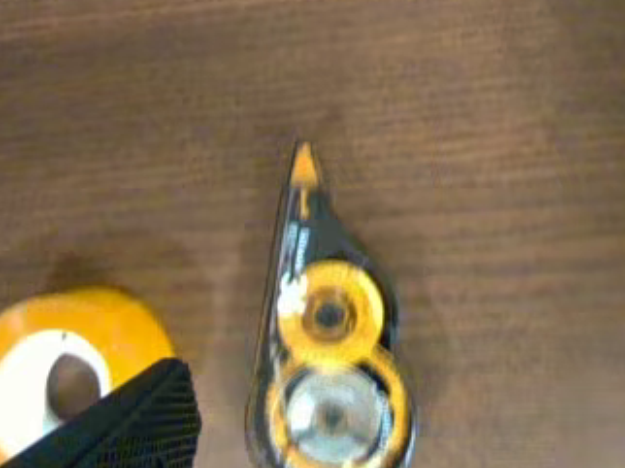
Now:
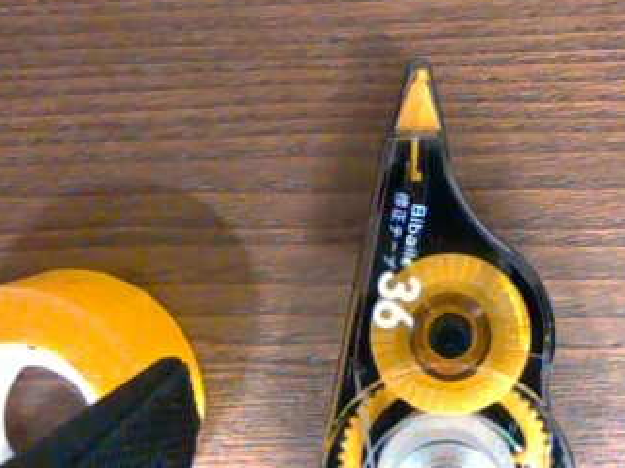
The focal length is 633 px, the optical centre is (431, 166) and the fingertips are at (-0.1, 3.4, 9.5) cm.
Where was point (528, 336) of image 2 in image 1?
[382, 314]
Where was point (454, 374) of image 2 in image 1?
[333, 341]
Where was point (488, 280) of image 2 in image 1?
[353, 277]
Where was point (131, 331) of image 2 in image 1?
[129, 326]
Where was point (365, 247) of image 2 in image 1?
[273, 260]
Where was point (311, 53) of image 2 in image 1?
[240, 136]
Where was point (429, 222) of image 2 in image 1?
[312, 240]
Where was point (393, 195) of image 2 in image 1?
[289, 225]
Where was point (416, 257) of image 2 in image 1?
[304, 263]
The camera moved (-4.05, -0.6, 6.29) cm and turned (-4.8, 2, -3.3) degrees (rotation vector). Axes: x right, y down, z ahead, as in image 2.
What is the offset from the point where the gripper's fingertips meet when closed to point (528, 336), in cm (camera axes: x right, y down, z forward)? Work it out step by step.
Match in image 1: (382, 314)
Lens distortion: small
With the camera's turn undone = (382, 314) rotated by (4.8, -2, 3.3) degrees = (354, 256)
Parallax in x = 354 - 528 = -174 px
Pixels from centre = 354 - 431 = -77 px
Depth = (focal length * move right - pixels from centre * move ahead) / parallax = (633 * (-4.05) - (-77) * 6.29) / (-174) = (-2563.65 - (-484.33)) / (-174) = -2079.32 / (-174) = 12.0 cm
Right of the camera = (x - centre x) * depth / focal length = (528 - 431) * 12.0 / 633 = 1.8 cm
Down from the camera = (y - centre y) * depth / focal length = (336 - 166) * 12.0 / 633 = 3.2 cm
Offset = (right, down, depth) - fingertips = (1.8, 3.2, 12.0) - (-0.1, 3.4, 9.5) = (1.9, -0.2, 2.5) cm
Between the fingers? no
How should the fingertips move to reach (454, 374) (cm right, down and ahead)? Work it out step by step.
Match in image 1: (333, 341)
Lens distortion: small
With the camera's turn undone = (333, 341) rotated by (4.8, -2, 3.3) degrees = (304, 280)
Parallax in x = 304 - 454 = -150 px
Pixels from centre = 304 - 431 = -127 px
Depth = (focal length * move right - pixels from centre * move ahead) / parallax = (633 * (-4.05) - (-127) * 6.29) / (-150) = (-2563.65 - (-798.83)) / (-150) = -1764.82 / (-150) = 11.8 cm
Right of the camera = (x - centre x) * depth / focal length = (454 - 431) * 11.8 / 633 = 0.4 cm
Down from the camera = (y - centre y) * depth / focal length = (374 - 166) * 11.8 / 633 = 3.9 cm
Offset = (right, down, depth) - fingertips = (0.4, 3.9, 11.8) - (-0.1, 3.4, 9.5) = (0.5, 0.5, 2.3) cm
Between the fingers? no
